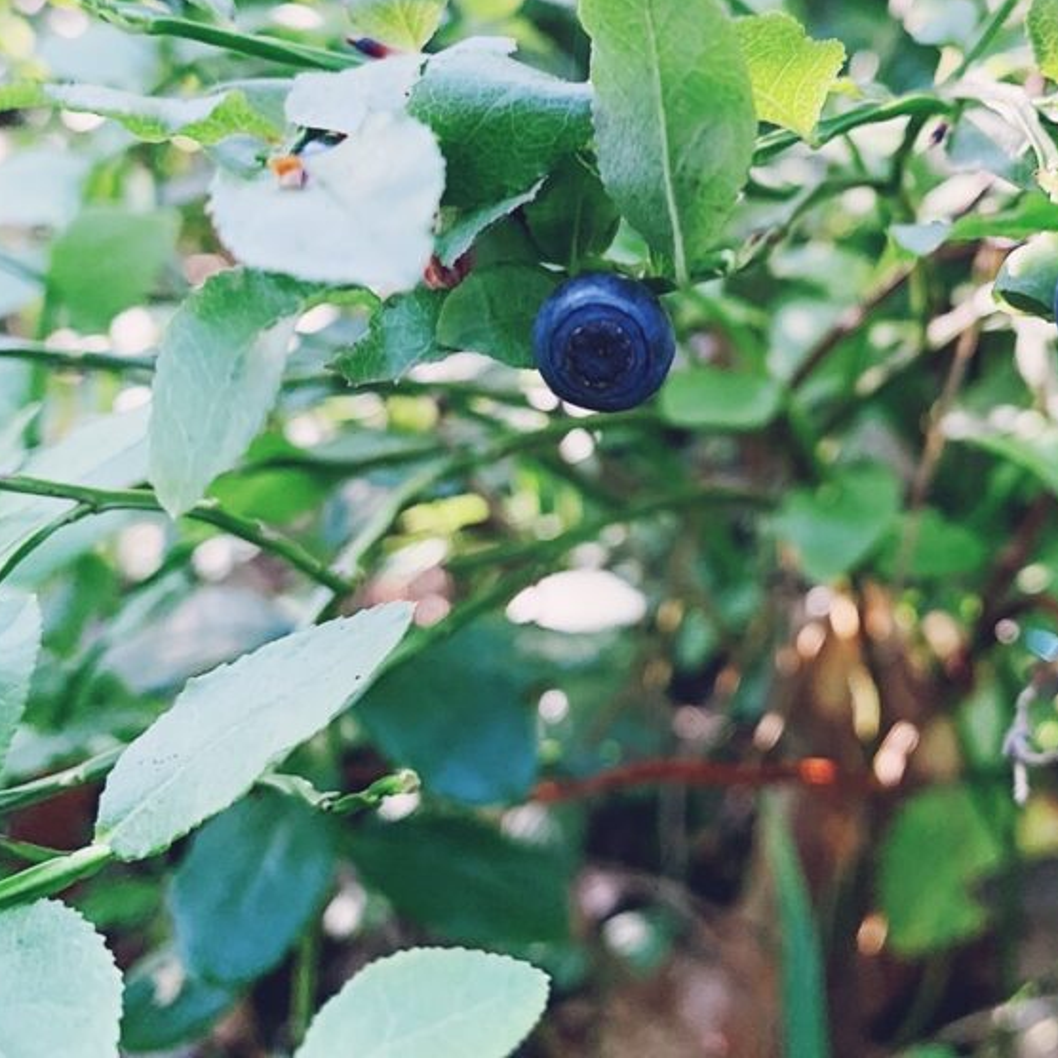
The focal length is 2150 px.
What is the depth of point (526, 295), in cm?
12.3
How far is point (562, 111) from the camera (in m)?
0.117
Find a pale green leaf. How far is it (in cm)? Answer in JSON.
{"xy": [238, 727], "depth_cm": 11.6}
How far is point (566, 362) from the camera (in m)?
0.118
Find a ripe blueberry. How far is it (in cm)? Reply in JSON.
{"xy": [604, 341], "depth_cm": 11.8}
